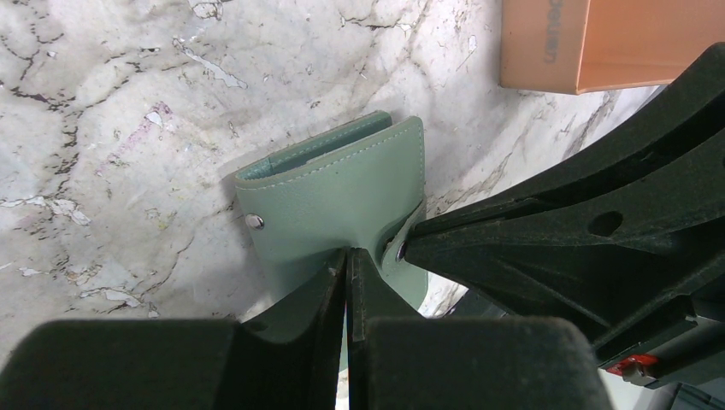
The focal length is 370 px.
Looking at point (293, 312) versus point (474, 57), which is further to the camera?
point (474, 57)

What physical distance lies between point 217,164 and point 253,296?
5.6cm

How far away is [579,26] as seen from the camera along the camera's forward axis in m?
0.169

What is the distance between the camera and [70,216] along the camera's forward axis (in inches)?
3.89

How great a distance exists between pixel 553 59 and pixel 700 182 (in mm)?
119

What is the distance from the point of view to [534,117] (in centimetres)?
25.2

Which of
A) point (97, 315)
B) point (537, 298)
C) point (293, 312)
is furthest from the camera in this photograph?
point (537, 298)

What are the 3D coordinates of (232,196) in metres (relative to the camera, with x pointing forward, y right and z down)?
(0.127, -0.046, -0.004)

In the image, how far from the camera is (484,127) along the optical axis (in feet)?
0.707

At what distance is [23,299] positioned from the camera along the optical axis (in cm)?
9.8

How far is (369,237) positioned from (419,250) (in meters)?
0.022

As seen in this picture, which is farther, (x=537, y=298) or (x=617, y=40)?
(x=617, y=40)

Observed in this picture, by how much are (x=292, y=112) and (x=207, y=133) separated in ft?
0.102

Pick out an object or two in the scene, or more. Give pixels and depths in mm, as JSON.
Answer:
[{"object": "card holder", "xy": [338, 191], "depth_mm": 133}]

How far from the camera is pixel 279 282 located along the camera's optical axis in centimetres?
13.9

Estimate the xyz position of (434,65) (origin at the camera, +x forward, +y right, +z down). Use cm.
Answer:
(17.3, 3.2, -6.8)

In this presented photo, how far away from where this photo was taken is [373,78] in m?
0.151

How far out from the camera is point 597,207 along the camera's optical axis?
0.111 meters
